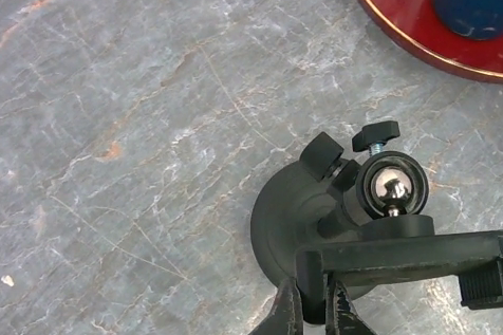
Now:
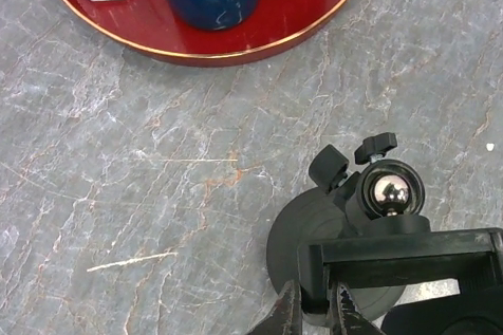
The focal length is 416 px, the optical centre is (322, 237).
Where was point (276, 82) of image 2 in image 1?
[501, 112]
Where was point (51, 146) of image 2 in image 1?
[270, 87]
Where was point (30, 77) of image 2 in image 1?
[275, 15]
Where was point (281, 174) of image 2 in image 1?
[472, 204]
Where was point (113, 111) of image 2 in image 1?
[338, 77]
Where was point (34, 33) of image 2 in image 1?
out of view
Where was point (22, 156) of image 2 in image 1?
[242, 87]
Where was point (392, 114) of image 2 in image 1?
out of view
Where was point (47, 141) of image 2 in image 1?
[268, 81]
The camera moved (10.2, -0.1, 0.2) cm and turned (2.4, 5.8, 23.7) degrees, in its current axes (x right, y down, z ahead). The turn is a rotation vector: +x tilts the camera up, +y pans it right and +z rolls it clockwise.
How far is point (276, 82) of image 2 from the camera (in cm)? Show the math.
Match in image 1: (501, 112)
Lens distortion: small
With the camera's turn undone = (501, 112) rotated by (-2.4, -5.8, -23.7) degrees = (394, 84)
Shift in x = 394 − 276 = 118 px
Pixels from centre = 394 − 322 = 72 px
Depth = (focal length × move right − pixels from centre × move ahead) ÷ shift = (416 × 10.2 − 72 × 0.2) ÷ 118 = (4243.2 − 14.4) ÷ 118 = 4228.8 ÷ 118 = 35.8 cm
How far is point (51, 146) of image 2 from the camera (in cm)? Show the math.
Match in image 1: (270, 87)
Lens distortion: small
With the camera's turn undone = (270, 87) rotated by (-2.4, -5.8, -23.7) degrees = (175, 145)
Shift in x = 175 − 51 = 124 px
Pixels from centre = 175 − 322 = -147 px
Depth = (focal length × move right − pixels from centre × move ahead) ÷ shift = (416 × 10.2 − (-147) × 0.2) ÷ 124 = (4243.2 − (-29.4)) ÷ 124 = 4272.6 ÷ 124 = 34.5 cm
